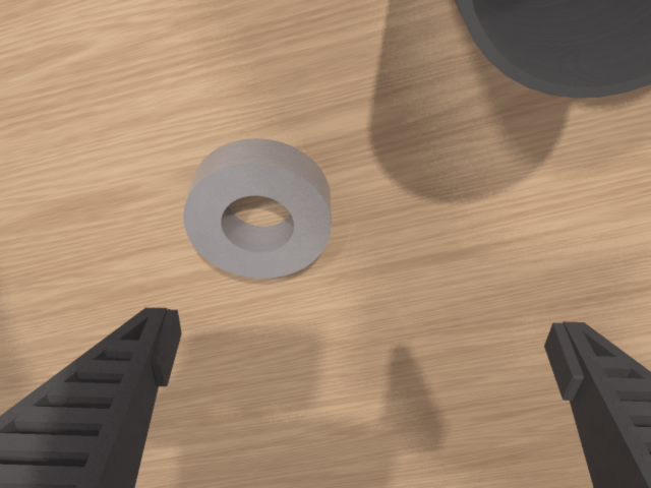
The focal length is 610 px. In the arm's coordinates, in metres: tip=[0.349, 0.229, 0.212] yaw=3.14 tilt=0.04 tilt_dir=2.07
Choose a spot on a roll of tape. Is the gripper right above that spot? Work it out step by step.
Roll of tape: pixel (265, 178)
Going straight down, the gripper lands at: (347, 66)
Gap right in the image ≈ -0.033 m
Gap up in the image ≈ -0.041 m
Image right, in the arm's axes = (cos(yaw), sin(yaw)) = (cos(3.14), sin(3.14)) = (-1.000, 0.002)
Image up, in the arm's axes = (-sin(yaw), cos(yaw)) = (-0.002, -1.000)
Move = gap right · image right + gap up · image up = -0.033 · (-1.000, 0.002) + (-0.041) · (-0.002, -1.000) = (0.033, 0.041) m
Target = tip + move = (0.349, 0.229) + (0.033, 0.041) = (0.382, 0.270) m
Length of the move = √(0.033² + 0.041²) = 0.053 m
Lined up (within 0.02 m)? 0.053 ≥ 0.02, so no
